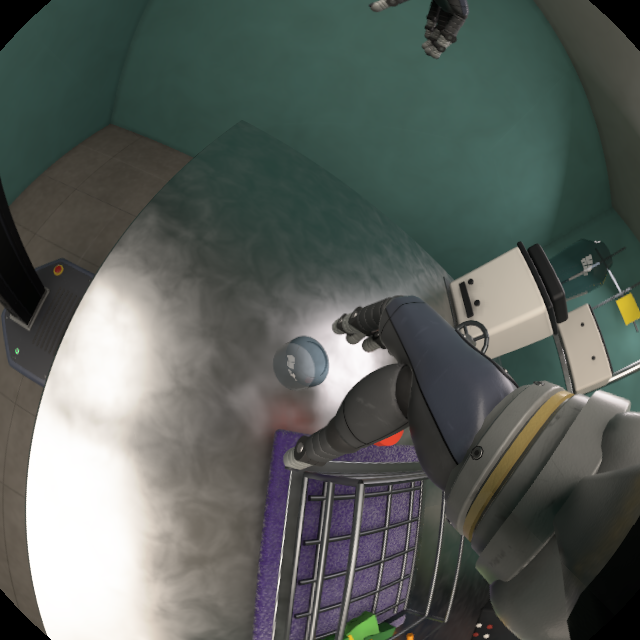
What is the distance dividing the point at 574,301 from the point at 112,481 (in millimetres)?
2794

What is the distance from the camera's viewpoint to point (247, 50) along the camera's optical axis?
0.85 m

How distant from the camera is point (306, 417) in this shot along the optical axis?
36.2 centimetres

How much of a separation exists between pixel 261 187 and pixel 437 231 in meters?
1.95

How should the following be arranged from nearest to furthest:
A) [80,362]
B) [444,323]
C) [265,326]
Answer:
[444,323] → [80,362] → [265,326]

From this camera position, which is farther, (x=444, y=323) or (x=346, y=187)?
(x=346, y=187)

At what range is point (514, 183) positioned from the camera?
1.38 m

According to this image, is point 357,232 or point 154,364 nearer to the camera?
point 154,364

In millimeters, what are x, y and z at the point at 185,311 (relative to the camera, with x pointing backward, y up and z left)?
(-309, 12, 183)

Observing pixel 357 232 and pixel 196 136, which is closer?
pixel 357 232

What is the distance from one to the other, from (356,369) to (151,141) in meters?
2.25

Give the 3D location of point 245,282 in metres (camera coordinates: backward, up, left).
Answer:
(-0.387, 0.060, 0.119)

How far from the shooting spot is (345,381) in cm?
43.6

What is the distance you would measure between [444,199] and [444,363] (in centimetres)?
211.5

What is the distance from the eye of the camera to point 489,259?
2.12m

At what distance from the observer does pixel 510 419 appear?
0.05 metres

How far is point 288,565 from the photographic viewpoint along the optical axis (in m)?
0.22

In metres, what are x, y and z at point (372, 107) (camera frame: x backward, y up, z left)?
(-1.178, 1.354, -0.335)

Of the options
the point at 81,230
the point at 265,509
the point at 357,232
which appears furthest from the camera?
the point at 81,230

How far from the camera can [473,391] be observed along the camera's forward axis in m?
0.07

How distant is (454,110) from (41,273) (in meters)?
2.36

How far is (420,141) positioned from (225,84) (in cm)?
137.5

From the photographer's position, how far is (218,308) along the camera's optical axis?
0.34m
